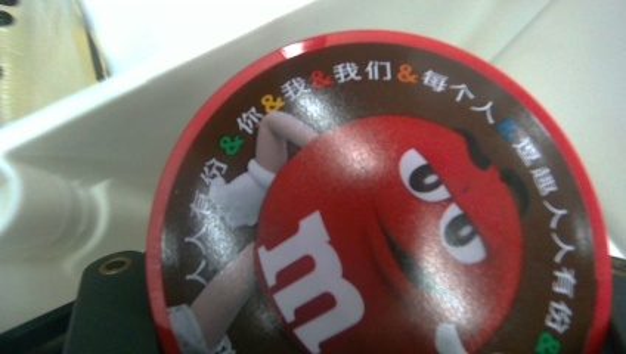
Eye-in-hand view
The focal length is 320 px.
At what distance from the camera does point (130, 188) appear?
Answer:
About 89 mm
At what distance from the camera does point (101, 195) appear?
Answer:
About 79 mm
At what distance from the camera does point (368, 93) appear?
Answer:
About 65 mm
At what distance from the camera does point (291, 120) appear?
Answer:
About 64 mm
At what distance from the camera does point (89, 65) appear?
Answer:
About 117 mm
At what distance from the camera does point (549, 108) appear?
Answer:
About 137 mm
